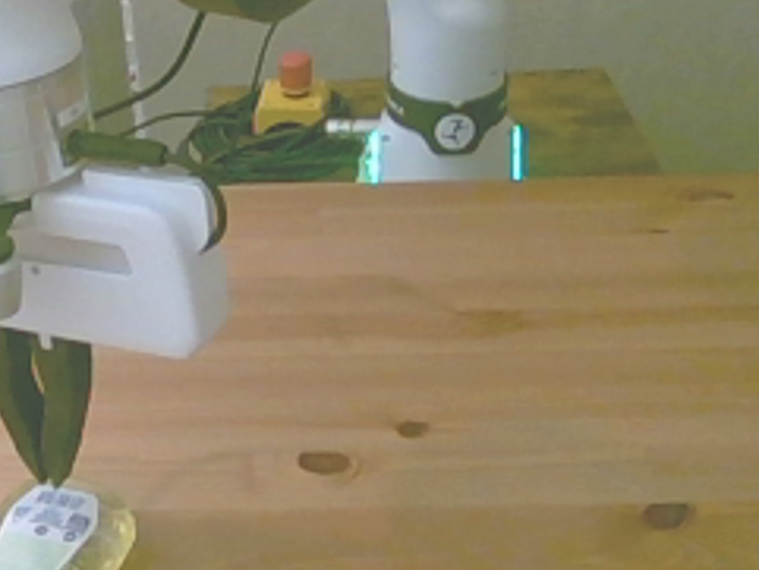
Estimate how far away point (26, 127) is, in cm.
49.7
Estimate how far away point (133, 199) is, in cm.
50.3
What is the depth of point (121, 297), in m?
0.528
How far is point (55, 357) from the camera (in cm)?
57.9
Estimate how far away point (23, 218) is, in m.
0.529
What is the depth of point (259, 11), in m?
0.511
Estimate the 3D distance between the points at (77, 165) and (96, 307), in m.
0.062
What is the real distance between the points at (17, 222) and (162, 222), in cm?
7.3
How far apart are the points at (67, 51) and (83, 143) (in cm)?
3.8
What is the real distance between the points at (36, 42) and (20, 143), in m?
0.041
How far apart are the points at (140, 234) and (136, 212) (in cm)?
1.0
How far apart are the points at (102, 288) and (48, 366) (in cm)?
6.8
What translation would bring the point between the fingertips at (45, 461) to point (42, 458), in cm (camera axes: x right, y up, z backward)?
0.2, 0.4, 1.7
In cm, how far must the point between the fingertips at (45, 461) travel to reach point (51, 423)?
3.6
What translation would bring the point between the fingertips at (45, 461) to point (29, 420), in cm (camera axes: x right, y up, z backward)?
-0.3, 2.4, 2.7
